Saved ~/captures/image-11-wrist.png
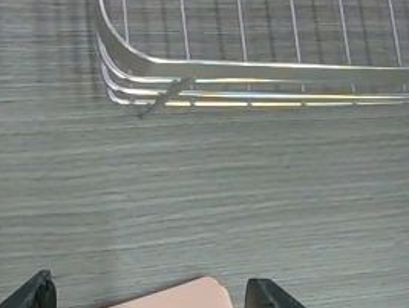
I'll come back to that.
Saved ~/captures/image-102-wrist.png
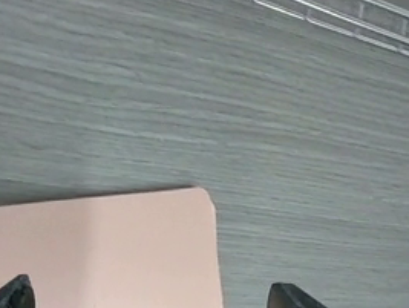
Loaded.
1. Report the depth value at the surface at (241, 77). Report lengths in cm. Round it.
29 cm
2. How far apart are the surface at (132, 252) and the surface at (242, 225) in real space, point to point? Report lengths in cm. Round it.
6 cm
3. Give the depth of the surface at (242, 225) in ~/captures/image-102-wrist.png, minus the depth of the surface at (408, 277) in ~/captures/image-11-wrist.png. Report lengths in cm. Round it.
-4 cm
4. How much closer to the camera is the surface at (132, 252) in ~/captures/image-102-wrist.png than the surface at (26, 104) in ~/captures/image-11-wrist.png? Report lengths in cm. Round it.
5 cm
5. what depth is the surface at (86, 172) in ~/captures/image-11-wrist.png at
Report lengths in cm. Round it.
30 cm
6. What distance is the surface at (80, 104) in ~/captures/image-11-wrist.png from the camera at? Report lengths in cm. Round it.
31 cm
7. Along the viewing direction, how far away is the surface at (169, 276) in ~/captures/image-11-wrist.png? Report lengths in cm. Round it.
30 cm
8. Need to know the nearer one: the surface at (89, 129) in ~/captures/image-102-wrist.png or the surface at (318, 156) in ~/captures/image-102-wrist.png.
the surface at (89, 129) in ~/captures/image-102-wrist.png
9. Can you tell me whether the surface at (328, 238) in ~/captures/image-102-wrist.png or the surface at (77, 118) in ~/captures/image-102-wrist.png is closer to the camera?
the surface at (77, 118) in ~/captures/image-102-wrist.png
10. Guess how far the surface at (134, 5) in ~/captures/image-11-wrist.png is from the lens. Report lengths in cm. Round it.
33 cm
